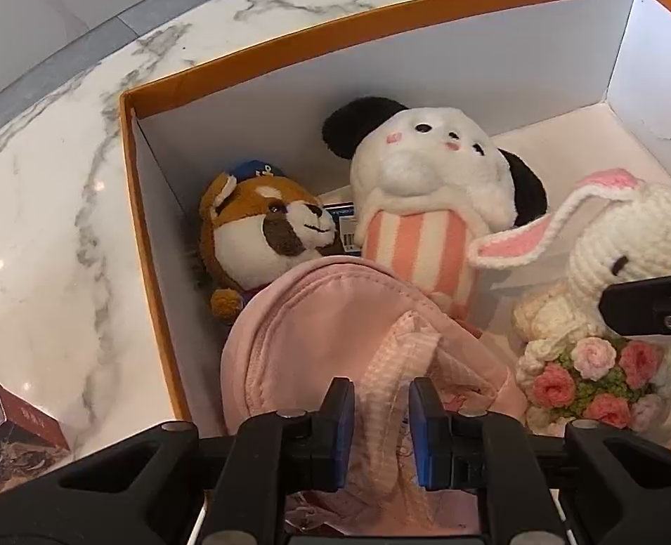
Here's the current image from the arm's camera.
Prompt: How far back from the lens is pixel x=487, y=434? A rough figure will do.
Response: Roughly 9 cm

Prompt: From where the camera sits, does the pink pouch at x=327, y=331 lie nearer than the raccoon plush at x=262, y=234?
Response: Yes

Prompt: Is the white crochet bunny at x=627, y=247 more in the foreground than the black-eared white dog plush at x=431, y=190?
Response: Yes

